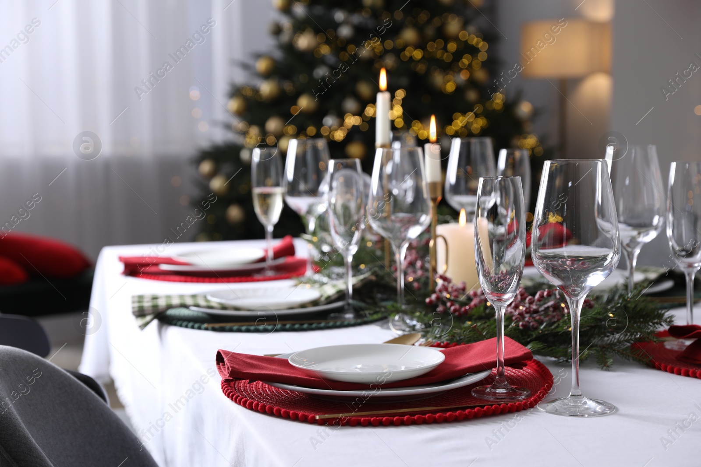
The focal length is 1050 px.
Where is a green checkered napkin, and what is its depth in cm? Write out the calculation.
Position in the image: (199, 300)
Edge pixels: (132, 308), (369, 274)
Span in pixels = √((369 - 132)² + (308 - 274)²) = 239 px
Real span ≈ 34.5 cm
Depth = focal length × real span / span in pixels = 1050 × 34.5 / 239 = 151.6 cm
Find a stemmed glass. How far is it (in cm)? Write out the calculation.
Position in the image: (575, 251)
Edge pixels: (575, 159), (577, 415)
Span in pixels = √((577 - 575)² + (415 - 159)²) = 256 px
Real span ≈ 25.3 cm
Depth = focal length × real span / span in pixels = 1050 × 25.3 / 256 = 103.8 cm
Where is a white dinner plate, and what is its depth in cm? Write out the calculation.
Position in the image: (387, 392)
Edge pixels: (263, 381), (490, 373)
Span in pixels = √((490 - 263)² + (381 - 373)²) = 227 px
Real span ≈ 23.0 cm
Depth = focal length × real span / span in pixels = 1050 × 23.0 / 227 = 106.4 cm
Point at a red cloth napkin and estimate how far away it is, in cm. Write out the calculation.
Position in the image: (438, 374)
Edge pixels: (219, 374), (531, 357)
Span in pixels = √((531 - 219)² + (374 - 357)²) = 312 px
Real span ≈ 33.4 cm
Depth = focal length × real span / span in pixels = 1050 × 33.4 / 312 = 112.4 cm
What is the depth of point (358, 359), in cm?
116.5
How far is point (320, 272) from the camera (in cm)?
177.2
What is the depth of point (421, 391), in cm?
106.4
